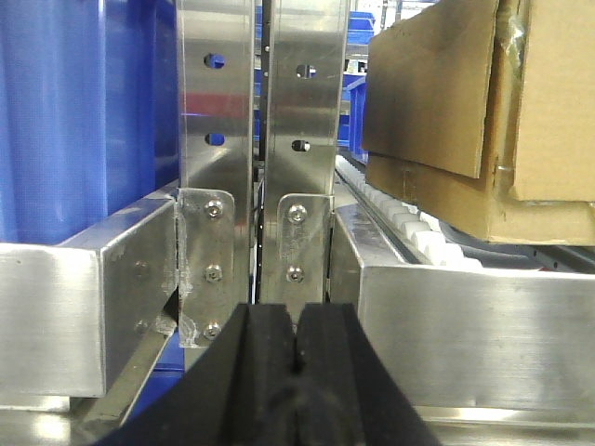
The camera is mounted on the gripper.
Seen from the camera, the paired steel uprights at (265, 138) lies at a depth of 0.30 m.
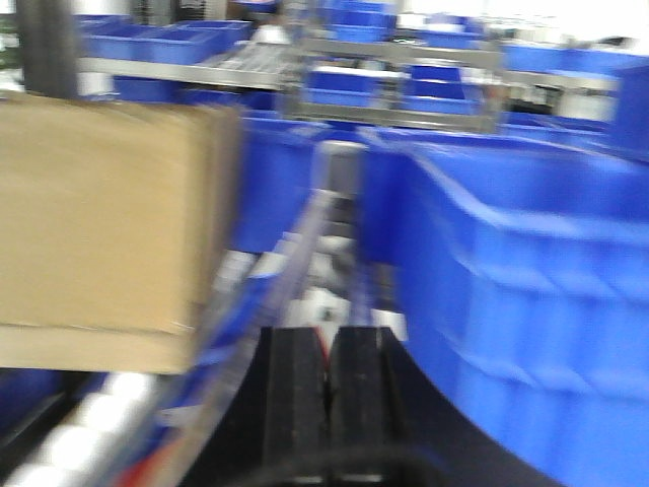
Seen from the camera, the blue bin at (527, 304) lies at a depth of 0.25 m.
